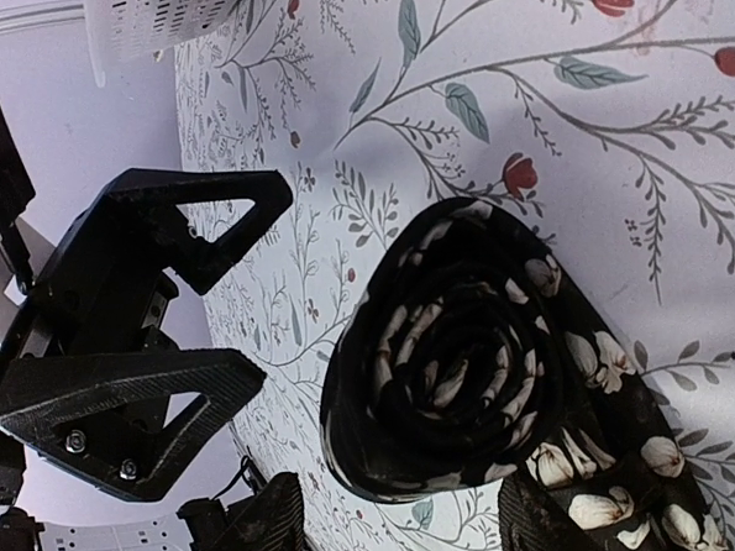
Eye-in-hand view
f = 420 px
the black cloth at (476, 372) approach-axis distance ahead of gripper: 1.7 cm.
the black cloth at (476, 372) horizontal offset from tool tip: 1.8 cm right.
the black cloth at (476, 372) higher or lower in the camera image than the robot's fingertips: Higher.
